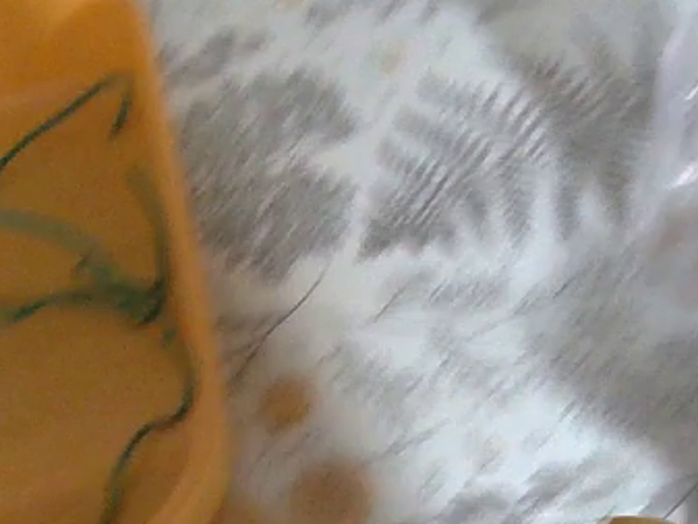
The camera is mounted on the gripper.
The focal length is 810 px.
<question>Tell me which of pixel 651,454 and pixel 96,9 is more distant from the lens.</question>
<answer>pixel 96,9</answer>
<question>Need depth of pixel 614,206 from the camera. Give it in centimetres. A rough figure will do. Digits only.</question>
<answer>32</answer>
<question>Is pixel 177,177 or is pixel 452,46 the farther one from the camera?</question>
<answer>pixel 452,46</answer>
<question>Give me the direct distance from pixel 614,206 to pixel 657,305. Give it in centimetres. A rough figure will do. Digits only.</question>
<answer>4</answer>
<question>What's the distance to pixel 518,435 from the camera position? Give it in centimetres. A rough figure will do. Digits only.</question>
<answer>28</answer>
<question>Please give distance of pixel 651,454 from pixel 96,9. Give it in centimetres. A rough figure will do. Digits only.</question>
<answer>27</answer>
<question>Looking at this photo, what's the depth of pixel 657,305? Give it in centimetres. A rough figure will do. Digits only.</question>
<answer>30</answer>
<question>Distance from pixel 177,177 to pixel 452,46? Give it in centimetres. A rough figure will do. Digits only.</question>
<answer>16</answer>
